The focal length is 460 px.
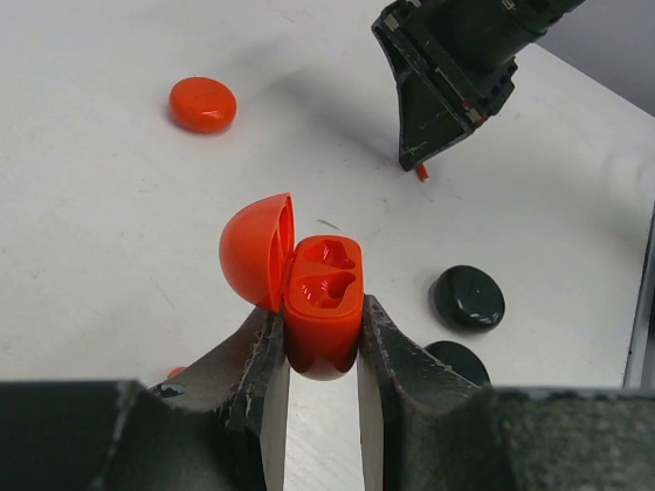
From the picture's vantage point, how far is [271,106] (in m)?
0.382

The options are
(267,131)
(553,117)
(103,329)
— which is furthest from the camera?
(553,117)

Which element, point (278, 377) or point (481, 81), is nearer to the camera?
point (278, 377)

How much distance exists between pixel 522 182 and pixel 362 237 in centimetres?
19.1

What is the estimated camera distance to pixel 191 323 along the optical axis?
0.831 ft

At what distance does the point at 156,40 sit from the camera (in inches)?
15.31

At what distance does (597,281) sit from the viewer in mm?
377

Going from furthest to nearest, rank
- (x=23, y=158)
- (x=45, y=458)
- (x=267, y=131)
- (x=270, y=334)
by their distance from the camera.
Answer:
1. (x=267, y=131)
2. (x=23, y=158)
3. (x=270, y=334)
4. (x=45, y=458)

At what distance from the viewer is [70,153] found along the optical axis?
295mm

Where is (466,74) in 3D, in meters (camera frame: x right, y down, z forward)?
(0.088, -0.109, 0.291)

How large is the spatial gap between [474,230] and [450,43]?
0.145 m

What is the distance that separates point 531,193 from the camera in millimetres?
421

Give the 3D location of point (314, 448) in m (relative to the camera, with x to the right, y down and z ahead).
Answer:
(-0.007, 0.104, 0.234)

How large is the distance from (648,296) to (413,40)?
0.294 metres

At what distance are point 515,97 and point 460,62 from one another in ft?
0.868

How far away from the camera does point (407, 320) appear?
11.72 inches

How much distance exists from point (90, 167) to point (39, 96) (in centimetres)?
7.5

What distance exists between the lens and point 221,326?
25.7cm

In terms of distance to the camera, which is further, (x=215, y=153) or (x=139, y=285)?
(x=215, y=153)

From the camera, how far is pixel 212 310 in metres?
0.262

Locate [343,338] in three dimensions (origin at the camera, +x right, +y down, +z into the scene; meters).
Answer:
(0.004, 0.023, 0.114)

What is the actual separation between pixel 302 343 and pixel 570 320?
296 mm

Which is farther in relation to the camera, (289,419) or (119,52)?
(119,52)
